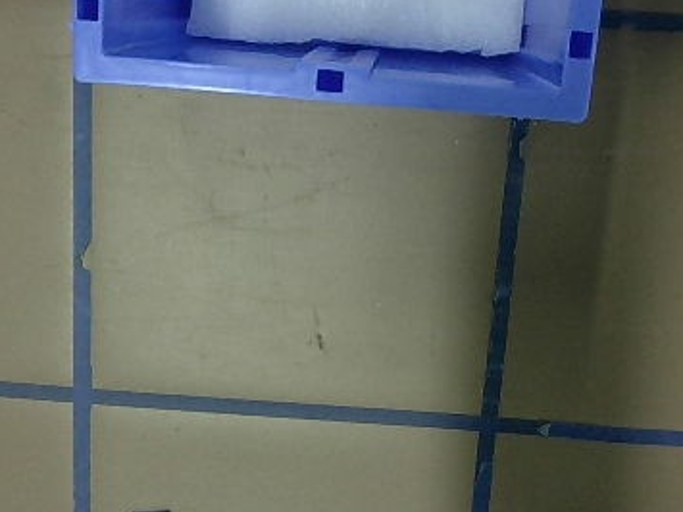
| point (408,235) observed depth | 49 cm |
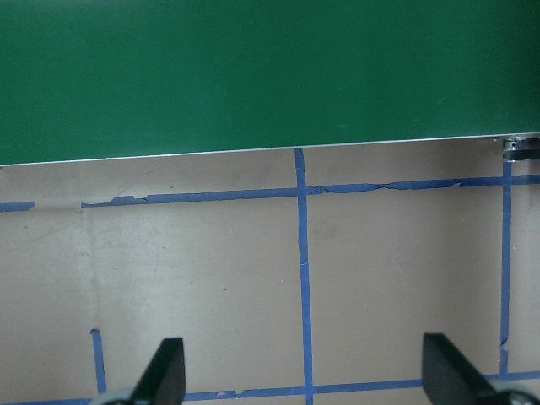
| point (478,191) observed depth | 45 cm |
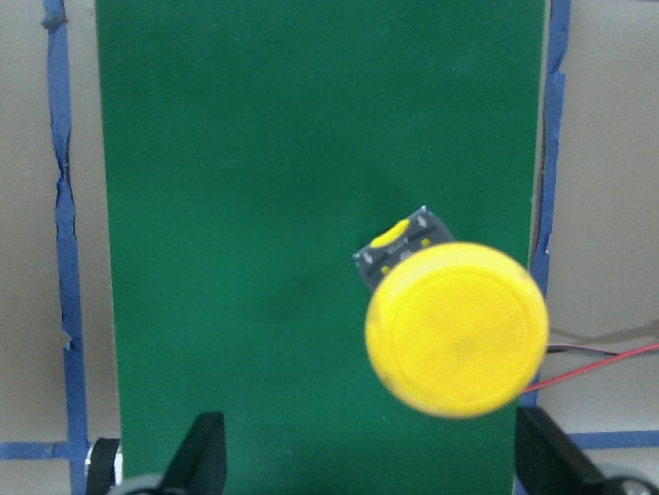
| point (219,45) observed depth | 16 cm |
